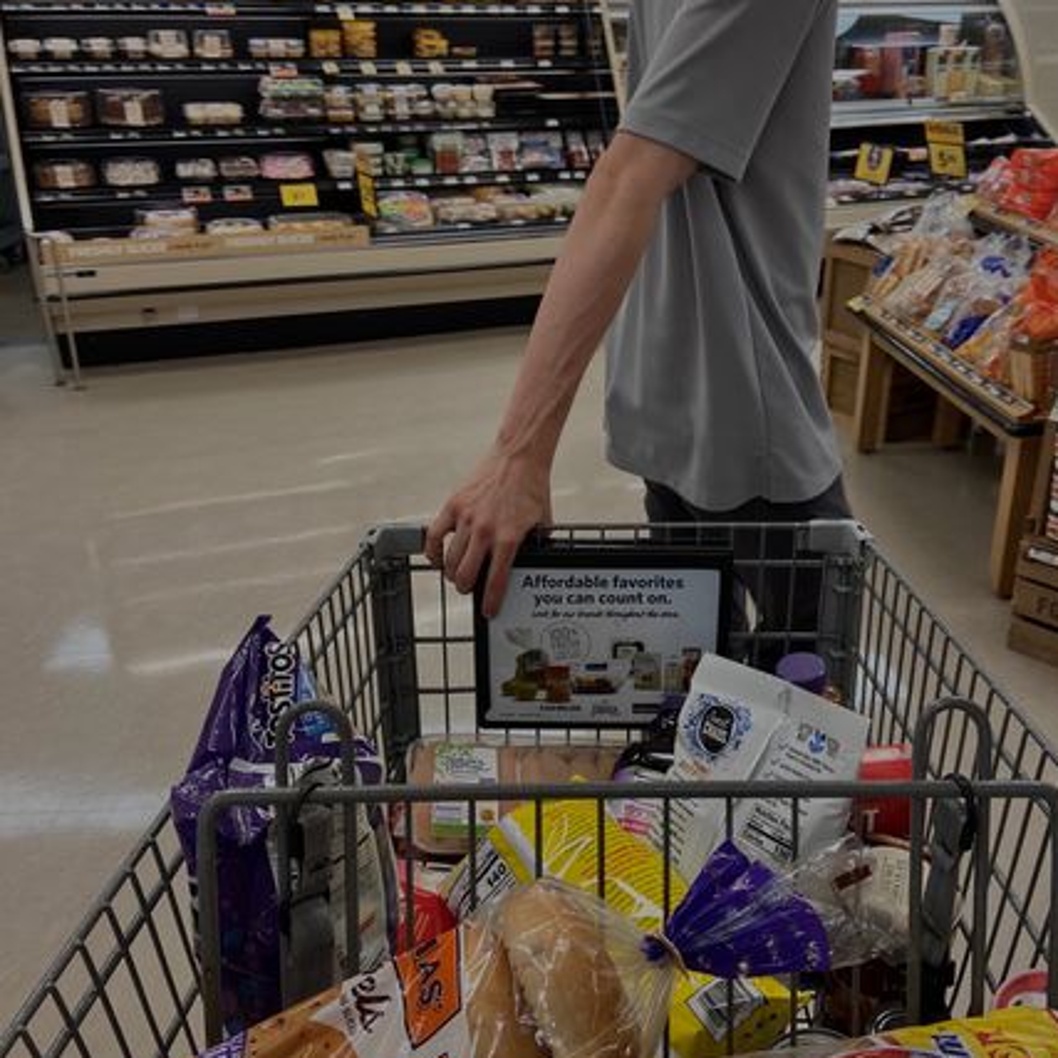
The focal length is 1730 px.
The estimated depth of the purple plastic bag @ x=246, y=828 from the camera is 102 cm.
